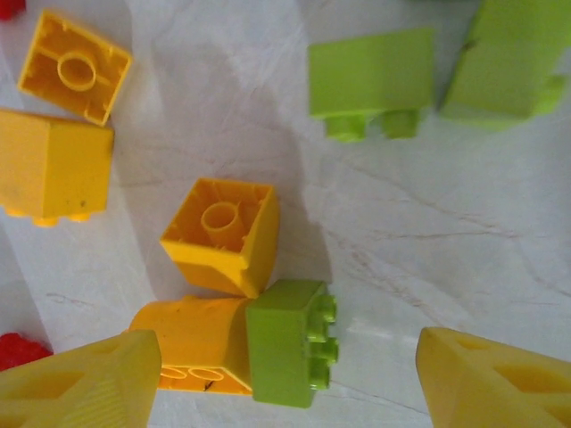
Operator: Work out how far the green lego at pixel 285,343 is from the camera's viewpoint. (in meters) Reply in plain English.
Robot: The green lego at pixel 285,343 sits about 0.106 m away.
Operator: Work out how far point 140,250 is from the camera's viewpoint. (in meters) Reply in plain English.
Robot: Point 140,250 sits about 0.160 m away.
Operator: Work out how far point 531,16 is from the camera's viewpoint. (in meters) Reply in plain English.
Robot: Point 531,16 sits about 0.076 m away.
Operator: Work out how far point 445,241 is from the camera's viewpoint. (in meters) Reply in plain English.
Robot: Point 445,241 sits about 0.117 m away.
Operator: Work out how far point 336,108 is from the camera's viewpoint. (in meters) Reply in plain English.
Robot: Point 336,108 sits about 0.093 m away.
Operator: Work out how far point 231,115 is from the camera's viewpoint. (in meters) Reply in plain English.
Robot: Point 231,115 sits about 0.137 m away.
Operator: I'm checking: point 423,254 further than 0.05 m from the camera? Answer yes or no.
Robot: yes
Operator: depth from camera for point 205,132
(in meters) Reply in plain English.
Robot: Point 205,132 sits about 0.142 m away.
